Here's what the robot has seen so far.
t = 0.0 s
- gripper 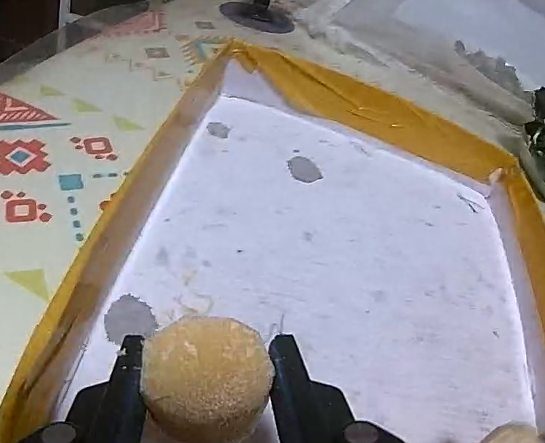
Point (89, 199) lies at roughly eight inches from the camera.
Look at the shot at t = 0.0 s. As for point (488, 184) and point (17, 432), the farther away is point (488, 184).
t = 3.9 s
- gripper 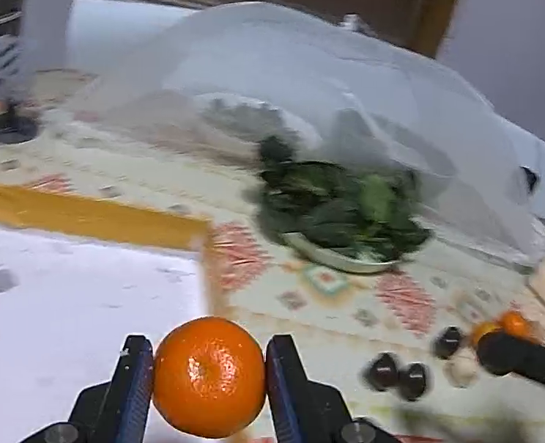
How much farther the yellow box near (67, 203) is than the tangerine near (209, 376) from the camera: nine inches.
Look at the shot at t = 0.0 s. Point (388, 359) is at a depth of eight inches.
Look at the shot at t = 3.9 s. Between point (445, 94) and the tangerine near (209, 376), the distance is twenty-four inches.
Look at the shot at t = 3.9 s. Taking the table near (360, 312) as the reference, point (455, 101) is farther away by eight inches.
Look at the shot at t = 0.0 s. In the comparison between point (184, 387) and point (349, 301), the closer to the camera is point (184, 387).
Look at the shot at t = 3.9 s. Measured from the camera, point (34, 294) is eleven inches away.
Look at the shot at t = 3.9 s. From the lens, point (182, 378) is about four inches away.
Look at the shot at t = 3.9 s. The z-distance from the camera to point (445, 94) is twenty-four inches.
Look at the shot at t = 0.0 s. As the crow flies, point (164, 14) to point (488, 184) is thirteen inches.
